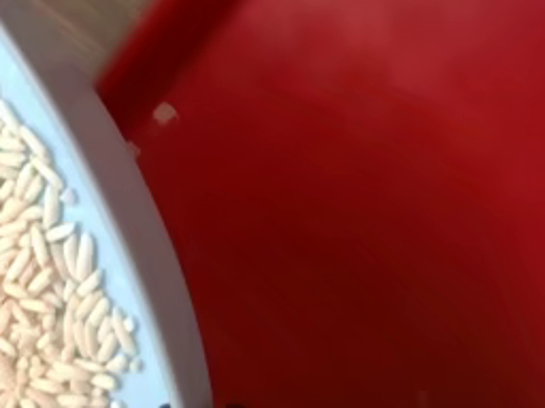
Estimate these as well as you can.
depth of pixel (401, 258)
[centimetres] 18.9 cm.
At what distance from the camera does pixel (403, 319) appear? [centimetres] 19.2 cm.
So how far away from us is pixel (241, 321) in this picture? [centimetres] 21.1 cm.
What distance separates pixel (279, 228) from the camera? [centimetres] 20.1 cm.
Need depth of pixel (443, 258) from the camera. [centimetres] 18.5 cm.
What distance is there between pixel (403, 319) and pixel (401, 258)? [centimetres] 1.7 cm.
